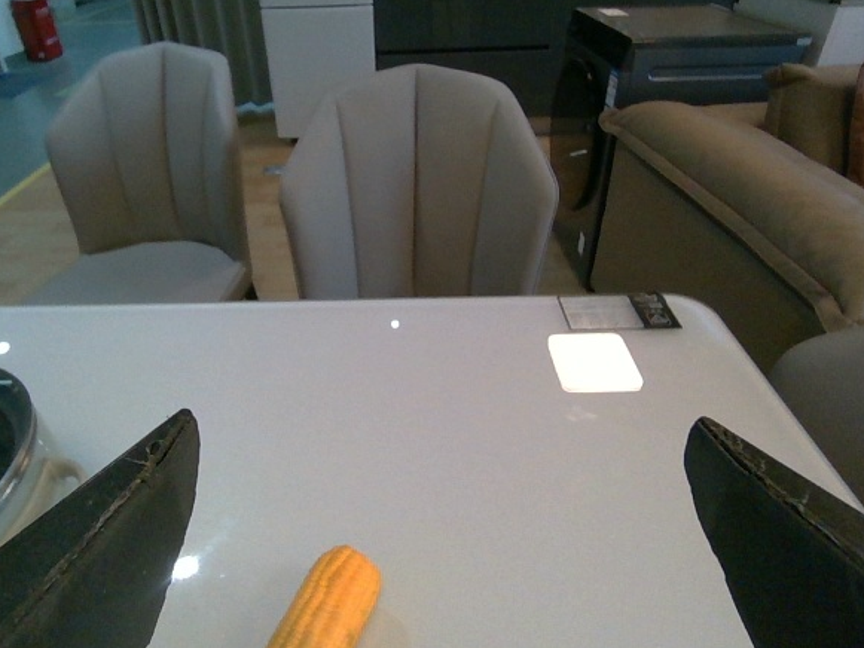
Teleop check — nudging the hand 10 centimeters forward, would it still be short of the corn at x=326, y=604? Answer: yes
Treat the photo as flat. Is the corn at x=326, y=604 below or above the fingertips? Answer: below
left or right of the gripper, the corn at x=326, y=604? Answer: left
